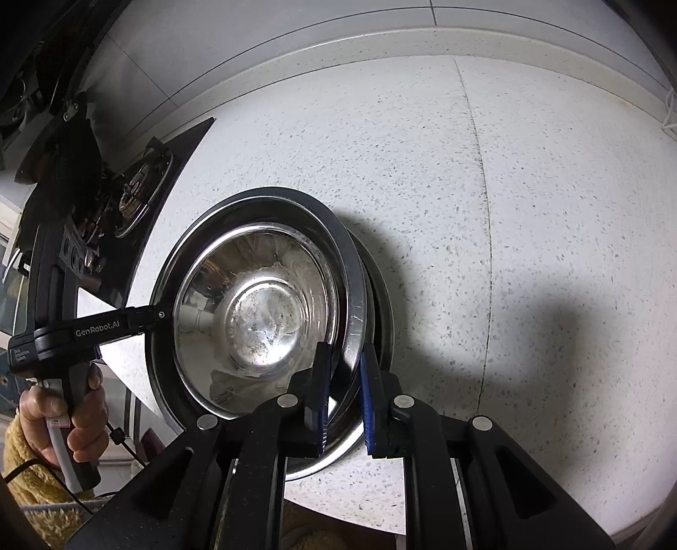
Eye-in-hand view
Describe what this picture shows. A stack of shiny metal bowls sits on a speckled white counter beside a black gas hob, with black gripper jaws at the bowls' rim and a hand holding another black device on the left.
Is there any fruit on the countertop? No, there isn't.
Taking depth into account, what's the distance between the top bowl at pixel (x=257, y=313) and the black gas hob at pixel (x=127, y=190) (centimetres)? Leave out the unit. 49.6
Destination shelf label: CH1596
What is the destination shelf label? CH1596
